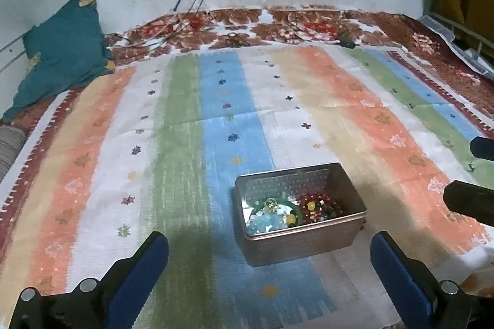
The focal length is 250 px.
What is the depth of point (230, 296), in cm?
25.0
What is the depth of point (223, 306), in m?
0.24
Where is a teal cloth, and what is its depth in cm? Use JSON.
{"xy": [68, 49], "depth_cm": 64.8}
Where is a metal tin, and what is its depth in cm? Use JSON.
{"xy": [313, 239], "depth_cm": 27.0}
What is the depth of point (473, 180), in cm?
38.4
